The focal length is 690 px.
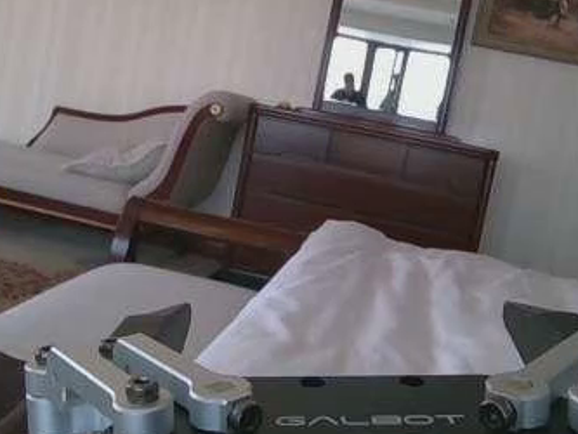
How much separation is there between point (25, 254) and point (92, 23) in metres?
1.38

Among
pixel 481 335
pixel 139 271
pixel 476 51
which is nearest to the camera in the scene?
pixel 481 335

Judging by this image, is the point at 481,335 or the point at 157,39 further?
the point at 157,39

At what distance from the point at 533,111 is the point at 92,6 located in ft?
7.84

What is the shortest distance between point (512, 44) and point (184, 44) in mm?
1699

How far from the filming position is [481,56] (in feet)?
11.08

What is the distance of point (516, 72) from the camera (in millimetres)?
3360

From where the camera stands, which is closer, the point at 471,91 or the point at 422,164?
the point at 422,164

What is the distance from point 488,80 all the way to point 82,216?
81.01 inches

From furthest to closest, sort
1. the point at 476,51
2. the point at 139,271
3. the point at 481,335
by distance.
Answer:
the point at 476,51 → the point at 139,271 → the point at 481,335

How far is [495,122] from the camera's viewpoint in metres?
3.41

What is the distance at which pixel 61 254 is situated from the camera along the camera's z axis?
3100mm

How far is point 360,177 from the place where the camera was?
3084 millimetres

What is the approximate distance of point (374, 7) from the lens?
3396 mm

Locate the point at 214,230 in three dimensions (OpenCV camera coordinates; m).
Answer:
(-0.183, 0.029, 1.712)

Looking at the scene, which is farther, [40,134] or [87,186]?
[40,134]

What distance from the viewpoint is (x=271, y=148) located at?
3.14m

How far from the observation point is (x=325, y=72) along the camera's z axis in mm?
3451

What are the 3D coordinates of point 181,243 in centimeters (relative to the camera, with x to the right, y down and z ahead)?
(-52.6, 12.5, 341.2)

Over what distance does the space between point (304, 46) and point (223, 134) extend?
0.73 metres

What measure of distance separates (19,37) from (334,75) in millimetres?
1751

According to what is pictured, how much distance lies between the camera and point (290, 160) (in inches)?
123.13

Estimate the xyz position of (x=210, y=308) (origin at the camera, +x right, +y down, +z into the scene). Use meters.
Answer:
(-0.161, 0.187, 1.454)
